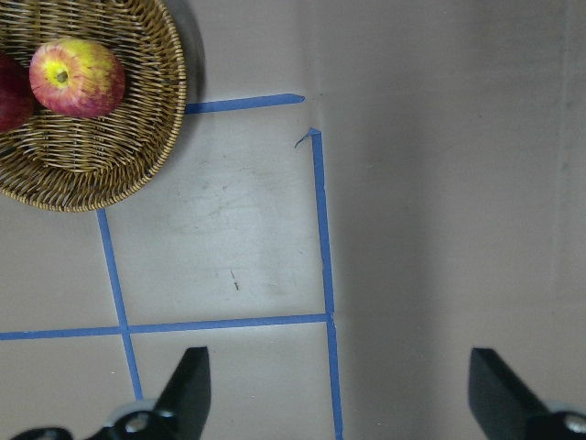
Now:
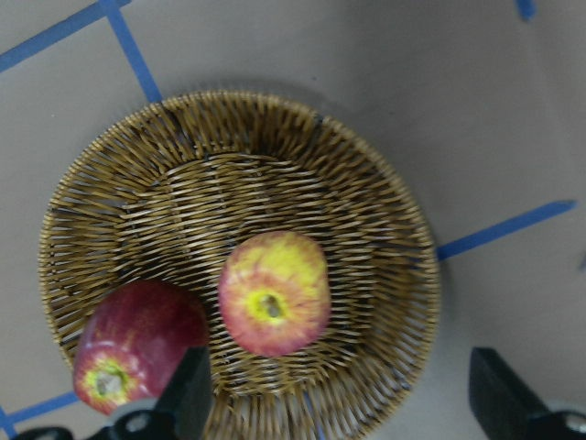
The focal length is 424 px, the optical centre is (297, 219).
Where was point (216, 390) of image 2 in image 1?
[33, 158]
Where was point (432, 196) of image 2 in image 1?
[212, 63]
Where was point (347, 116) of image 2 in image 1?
out of view
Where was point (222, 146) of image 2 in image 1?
out of view
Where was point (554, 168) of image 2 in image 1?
[294, 69]
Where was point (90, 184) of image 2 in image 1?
out of view
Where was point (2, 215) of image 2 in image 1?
out of view
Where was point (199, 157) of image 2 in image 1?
out of view
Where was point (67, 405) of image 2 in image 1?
out of view
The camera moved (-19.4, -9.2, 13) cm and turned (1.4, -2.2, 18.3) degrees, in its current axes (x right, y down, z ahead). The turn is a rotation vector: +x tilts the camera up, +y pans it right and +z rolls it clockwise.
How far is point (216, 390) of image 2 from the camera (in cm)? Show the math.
Match in image 1: (33, 158)
Lens distortion: small
Without the rotation = (33, 158) rotated by (-1.4, 2.2, -18.3) degrees = (51, 251)
Shift in x = 51 - 216 = -165 px
Pixels from centre = 51 - 297 = -246 px
Depth = (focal length · move right - pixels from centre · move ahead) / shift = (424 · (-19.4) - (-246) · 13) / (-165) = (-8225.6 - (-3198)) / (-165) = -5027.6 / (-165) = 30.5 cm
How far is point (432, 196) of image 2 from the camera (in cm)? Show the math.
Match in image 1: (212, 63)
Lens distortion: small
Without the rotation = (212, 63) rotated by (-1.4, 2.2, -18.3) degrees = (187, 107)
Shift in x = 187 - 432 = -245 px
Pixels from centre = 187 - 297 = -110 px
Depth = (focal length · move right - pixels from centre · move ahead) / shift = (424 · (-19.4) - (-110) · 13) / (-245) = (-8225.6 - (-1430)) / (-245) = -6795.6 / (-245) = 27.7 cm
